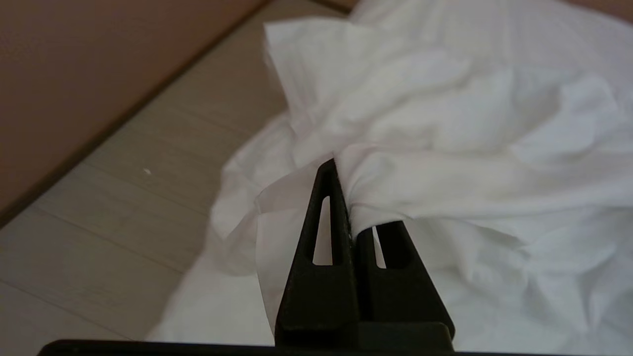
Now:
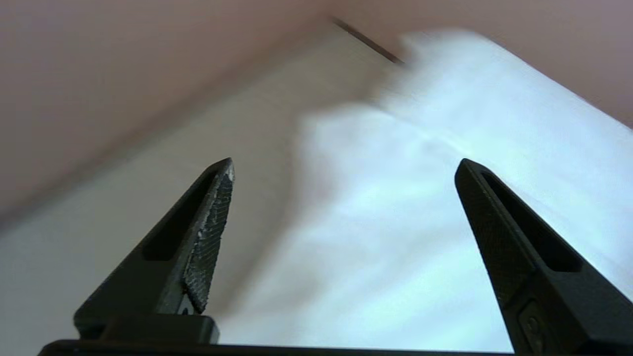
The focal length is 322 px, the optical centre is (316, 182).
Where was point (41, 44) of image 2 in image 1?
out of view
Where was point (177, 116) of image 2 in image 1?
[117, 124]
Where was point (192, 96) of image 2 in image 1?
[127, 99]
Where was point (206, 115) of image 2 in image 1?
[151, 116]
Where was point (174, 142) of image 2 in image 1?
[119, 151]
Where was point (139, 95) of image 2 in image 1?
[55, 107]
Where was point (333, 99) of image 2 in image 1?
hidden
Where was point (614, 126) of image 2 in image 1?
[602, 25]
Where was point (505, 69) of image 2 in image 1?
out of view
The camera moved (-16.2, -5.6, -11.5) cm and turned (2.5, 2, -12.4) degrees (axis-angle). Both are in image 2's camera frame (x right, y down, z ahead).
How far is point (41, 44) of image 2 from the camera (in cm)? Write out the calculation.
Match in image 1: out of view, so can't triangulate
Depth by eye ≈ 66.9 cm
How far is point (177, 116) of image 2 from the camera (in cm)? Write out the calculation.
Match in image 1: (117, 124)
Lens distortion: small
Without the rotation = (117, 124) rotated by (-2.5, -2, 12.4) degrees = (119, 94)
Shift in x = 119 - 177 = -58 px
Pixels from centre = 119 - 316 = -197 px
Depth = (focal length · move right - pixels from centre · move ahead) / shift = (322 · (-16.2) - (-197) · (-11.5)) / (-58) = (-5216.4 - 2265.5) / (-58) = -7481.9 / (-58) = 129.0 cm
